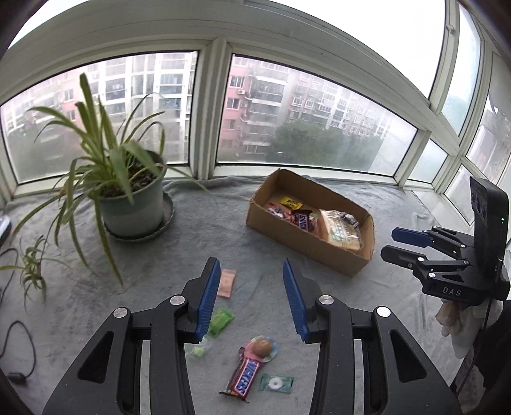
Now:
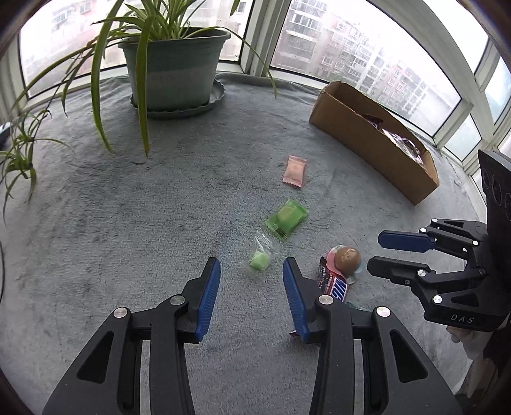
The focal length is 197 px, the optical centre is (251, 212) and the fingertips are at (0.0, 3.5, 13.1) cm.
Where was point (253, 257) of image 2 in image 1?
[194, 350]
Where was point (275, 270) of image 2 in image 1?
[210, 355]
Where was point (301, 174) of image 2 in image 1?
[230, 286]
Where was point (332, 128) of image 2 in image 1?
[266, 229]
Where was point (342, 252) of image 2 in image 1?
[258, 342]
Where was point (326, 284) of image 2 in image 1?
[240, 366]
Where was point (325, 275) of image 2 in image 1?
[241, 360]
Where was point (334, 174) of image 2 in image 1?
[261, 278]
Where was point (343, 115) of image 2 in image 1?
[271, 220]
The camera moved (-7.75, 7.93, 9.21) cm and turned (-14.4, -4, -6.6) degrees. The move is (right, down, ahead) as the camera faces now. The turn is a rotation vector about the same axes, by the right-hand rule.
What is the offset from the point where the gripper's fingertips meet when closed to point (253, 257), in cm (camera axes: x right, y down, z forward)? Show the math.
In image 1: (194, 350)
Lens distortion: too large to triangulate
Depth ~ 15.7 cm
Right of the camera = (x - centre x) * depth / focal length = (253 - 251) * 15.7 / 197 = 0.2 cm
Down from the camera = (y - centre y) * depth / focal length = (257 - 212) * 15.7 / 197 = 3.6 cm
Offset = (right, down, depth) - fingertips = (0.2, 3.6, 15.7) - (0.0, 3.5, 13.1) = (0.2, 0.1, 2.6) cm
Between the fingers? no
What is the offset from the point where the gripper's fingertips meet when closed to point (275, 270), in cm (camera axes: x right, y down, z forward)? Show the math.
In image 1: (210, 355)
Lens distortion: too large to triangulate
Depth ~ 15.8 cm
Right of the camera ~ 2.0 cm
Down from the camera ~ 4.9 cm
Offset = (right, down, depth) - fingertips = (2.0, 4.9, 15.8) - (0.0, 3.5, 13.1) = (2.0, 1.4, 2.7) cm
Between the fingers? no
